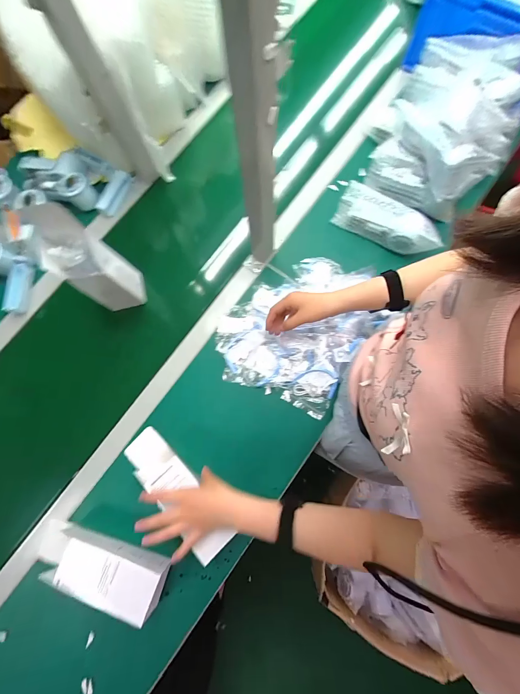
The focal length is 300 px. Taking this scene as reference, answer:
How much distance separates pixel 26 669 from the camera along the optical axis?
1.702 ft

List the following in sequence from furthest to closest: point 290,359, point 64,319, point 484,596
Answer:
1. point 64,319
2. point 290,359
3. point 484,596

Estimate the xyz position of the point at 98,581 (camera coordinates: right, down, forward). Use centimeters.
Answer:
(-25.3, 36.7, 46.4)

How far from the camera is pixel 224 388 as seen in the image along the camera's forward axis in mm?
597

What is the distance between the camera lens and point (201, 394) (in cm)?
59.2

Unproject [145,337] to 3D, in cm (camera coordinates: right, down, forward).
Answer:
(-29.0, -2.4, 75.0)

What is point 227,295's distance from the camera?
2.071ft

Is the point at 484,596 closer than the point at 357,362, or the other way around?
the point at 484,596

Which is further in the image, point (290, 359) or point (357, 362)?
point (290, 359)

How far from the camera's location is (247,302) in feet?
1.992

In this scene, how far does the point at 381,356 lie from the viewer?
0.371 metres

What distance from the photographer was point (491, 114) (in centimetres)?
51.2

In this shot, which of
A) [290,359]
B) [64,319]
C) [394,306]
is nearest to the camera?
[394,306]

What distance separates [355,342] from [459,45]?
0.624 m

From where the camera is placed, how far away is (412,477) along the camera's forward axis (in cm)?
23.9

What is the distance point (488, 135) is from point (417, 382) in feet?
1.892

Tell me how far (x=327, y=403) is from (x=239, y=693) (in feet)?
4.753

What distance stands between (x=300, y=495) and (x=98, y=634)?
1.814 ft

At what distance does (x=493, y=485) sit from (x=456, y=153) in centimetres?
59.9

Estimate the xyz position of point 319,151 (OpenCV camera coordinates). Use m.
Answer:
(0.252, -0.824, 1.251)

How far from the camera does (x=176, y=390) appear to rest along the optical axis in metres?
0.590

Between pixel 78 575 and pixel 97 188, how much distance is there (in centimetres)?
78.2

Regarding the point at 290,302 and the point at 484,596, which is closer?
the point at 484,596
